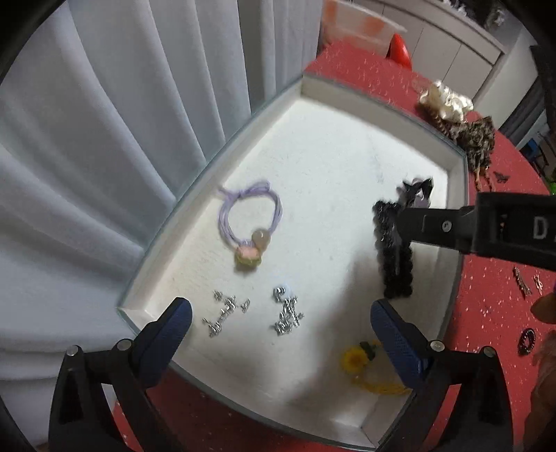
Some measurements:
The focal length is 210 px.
Input: Quick sanity check: the surface at column 442, row 190 more than 70 mm out from the camera?
Output: Yep.
Input: How distant is the surface at column 421, row 214 from the surface at column 444, row 224?
Output: They're about 16 mm apart.
Input: What depth does the camera see the surface at column 322, row 277 at?
Output: Looks like 149 mm.
Input: Depth to the surface at column 444, row 224, please.
Output: That's 78 mm.
Input: Quick one: the surface at column 236, row 137 nearer the lens than the surface at column 298, row 113?
Output: Yep.
